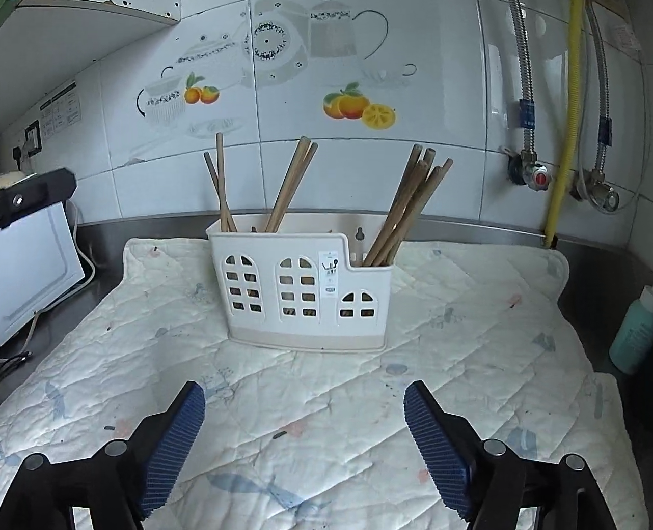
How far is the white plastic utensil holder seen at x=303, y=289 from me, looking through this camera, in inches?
approximately 12.5in
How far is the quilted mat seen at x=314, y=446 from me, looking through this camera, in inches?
approximately 9.2in
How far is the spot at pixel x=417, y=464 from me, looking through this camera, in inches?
approximately 8.4in
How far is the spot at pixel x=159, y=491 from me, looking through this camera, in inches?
approximately 2.3in
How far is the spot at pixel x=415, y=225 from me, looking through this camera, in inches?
approximately 17.3in
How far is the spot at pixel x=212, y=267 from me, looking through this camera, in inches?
approximately 19.9in
